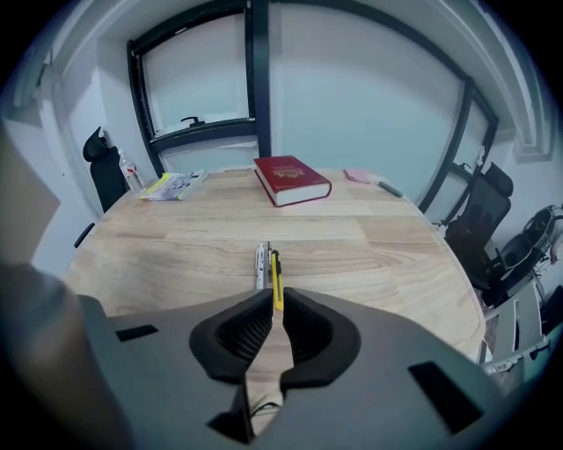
pen pixel: (259, 263)
3D dist the point at (376, 126) to the point at (173, 244): 123.3 centimetres.
depth to the point at (372, 131): 69.8 centimetres.
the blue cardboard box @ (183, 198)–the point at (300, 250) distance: No blue cardboard box visible.
